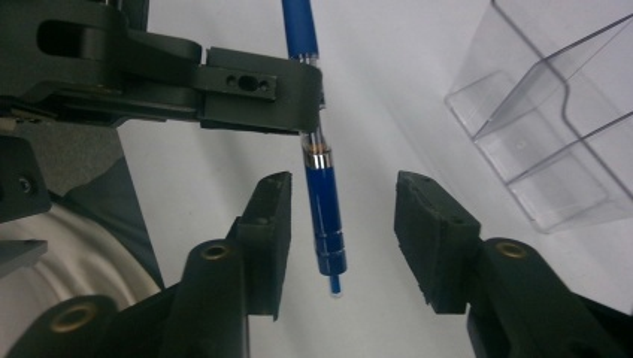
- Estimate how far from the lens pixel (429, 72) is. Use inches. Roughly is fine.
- Looks like 11 inches.
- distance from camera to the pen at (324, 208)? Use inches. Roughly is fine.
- Close to 5 inches.
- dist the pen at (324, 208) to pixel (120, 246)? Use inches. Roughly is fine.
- 9 inches or so.
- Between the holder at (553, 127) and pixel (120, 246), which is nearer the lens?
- The nearer one is the holder at (553, 127).
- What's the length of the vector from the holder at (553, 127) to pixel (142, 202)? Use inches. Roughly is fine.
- The distance is about 12 inches.
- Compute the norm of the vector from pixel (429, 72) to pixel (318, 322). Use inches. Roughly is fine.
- I'd say 8 inches.
